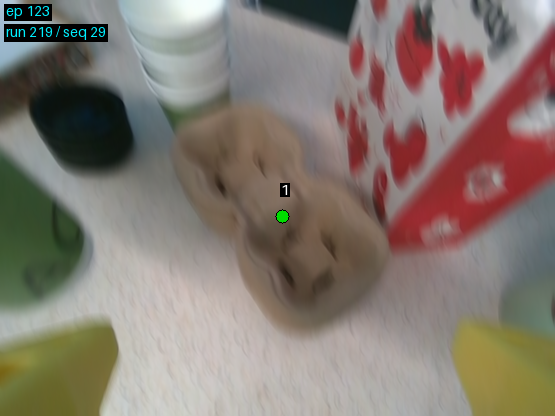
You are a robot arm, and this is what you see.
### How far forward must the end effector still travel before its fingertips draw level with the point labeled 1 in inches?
7.1 in

